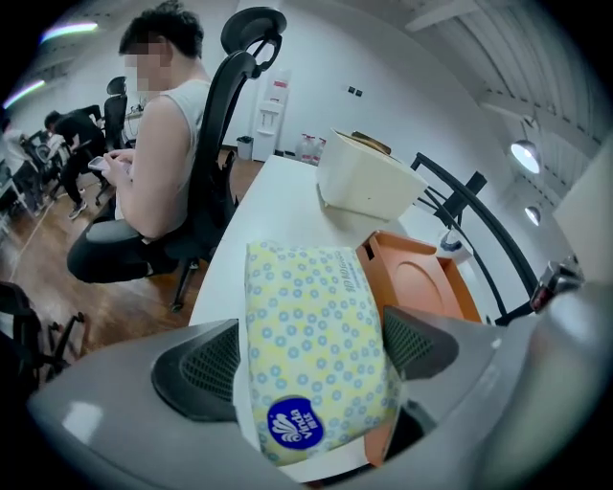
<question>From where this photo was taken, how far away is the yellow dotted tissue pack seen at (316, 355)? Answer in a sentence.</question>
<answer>The yellow dotted tissue pack seen at (316, 355) sits about 5.6 centimetres away.</answer>
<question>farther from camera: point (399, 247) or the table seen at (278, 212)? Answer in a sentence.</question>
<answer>That's the table seen at (278, 212).</answer>
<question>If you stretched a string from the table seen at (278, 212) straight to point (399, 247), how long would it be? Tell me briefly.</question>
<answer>Roughly 18.8 centimetres.</answer>
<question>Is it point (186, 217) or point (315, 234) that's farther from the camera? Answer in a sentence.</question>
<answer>Point (186, 217) sits farther back.</answer>
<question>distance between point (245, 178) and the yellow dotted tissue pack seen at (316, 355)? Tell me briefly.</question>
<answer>Somewhere around 181.1 centimetres.</answer>
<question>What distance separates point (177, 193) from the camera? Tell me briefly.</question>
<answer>Estimated at 27.6 centimetres.</answer>
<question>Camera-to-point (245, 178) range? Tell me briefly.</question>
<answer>About 151.4 centimetres from the camera.</answer>
